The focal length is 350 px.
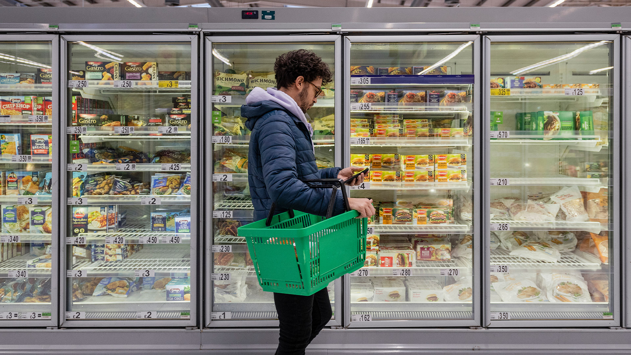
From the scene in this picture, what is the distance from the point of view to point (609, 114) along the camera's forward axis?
2420 millimetres

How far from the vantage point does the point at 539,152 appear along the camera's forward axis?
9.47 ft

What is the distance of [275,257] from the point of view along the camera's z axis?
1.29m

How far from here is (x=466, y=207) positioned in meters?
2.64

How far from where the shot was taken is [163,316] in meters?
2.41

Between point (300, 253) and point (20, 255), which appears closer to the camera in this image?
point (300, 253)

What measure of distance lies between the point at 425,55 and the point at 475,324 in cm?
202

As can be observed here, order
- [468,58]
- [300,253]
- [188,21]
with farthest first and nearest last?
[468,58], [188,21], [300,253]

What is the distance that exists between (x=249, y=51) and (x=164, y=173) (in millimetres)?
1155

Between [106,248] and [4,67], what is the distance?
1.61 meters

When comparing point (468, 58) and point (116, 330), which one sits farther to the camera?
point (468, 58)

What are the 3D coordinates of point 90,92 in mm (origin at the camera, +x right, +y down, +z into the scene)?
(-1674, -629, 2584)

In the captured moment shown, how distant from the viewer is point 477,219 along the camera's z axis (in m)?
2.35

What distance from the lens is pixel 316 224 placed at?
3.92 ft

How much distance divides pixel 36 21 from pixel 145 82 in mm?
808

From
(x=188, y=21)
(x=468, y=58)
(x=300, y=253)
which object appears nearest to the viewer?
(x=300, y=253)

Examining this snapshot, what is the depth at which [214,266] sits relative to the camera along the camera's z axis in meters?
2.55

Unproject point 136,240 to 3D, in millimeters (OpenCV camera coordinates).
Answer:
(-1245, 439, 2414)

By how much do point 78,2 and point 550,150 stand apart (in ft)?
16.0

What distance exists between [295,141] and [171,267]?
1.70 m

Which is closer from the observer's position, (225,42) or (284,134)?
(284,134)

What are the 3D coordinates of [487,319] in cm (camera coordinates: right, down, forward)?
(117, 97, 237)

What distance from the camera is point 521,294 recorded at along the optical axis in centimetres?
259
